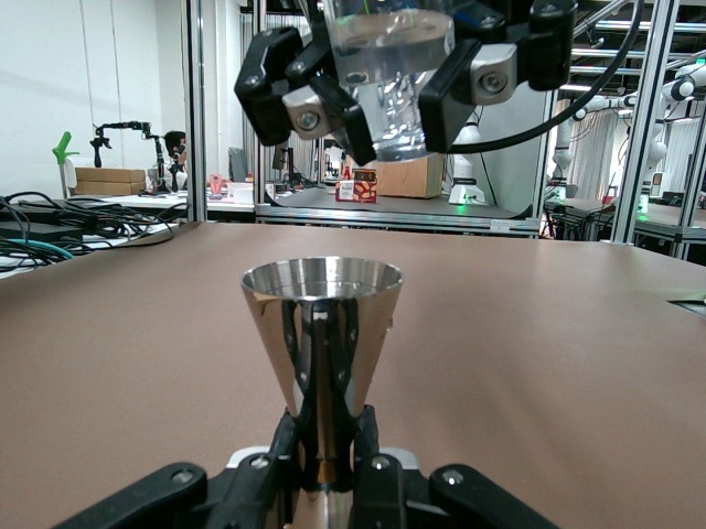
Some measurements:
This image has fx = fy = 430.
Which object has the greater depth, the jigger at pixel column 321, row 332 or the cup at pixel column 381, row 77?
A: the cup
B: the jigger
A: the cup
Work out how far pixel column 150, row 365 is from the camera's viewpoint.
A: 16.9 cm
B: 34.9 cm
B: 34.9 cm
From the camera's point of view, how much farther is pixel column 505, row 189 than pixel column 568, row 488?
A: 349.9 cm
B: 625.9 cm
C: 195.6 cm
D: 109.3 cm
C: 195.6 cm
